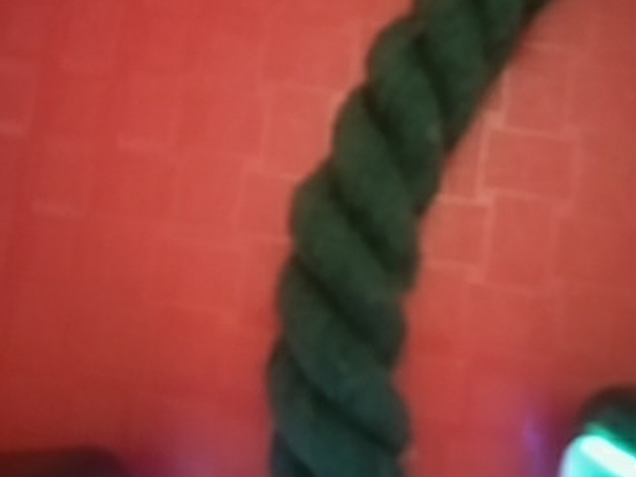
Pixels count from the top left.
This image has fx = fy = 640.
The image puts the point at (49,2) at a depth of 0.089 m.
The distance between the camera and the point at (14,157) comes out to 0.087 m.
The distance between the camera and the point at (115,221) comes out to 0.085 m.
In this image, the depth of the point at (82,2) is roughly 0.089 m.
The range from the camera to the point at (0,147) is 0.088 m.
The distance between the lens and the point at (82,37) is 0.088 m.
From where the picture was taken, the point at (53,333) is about 0.084 m away.
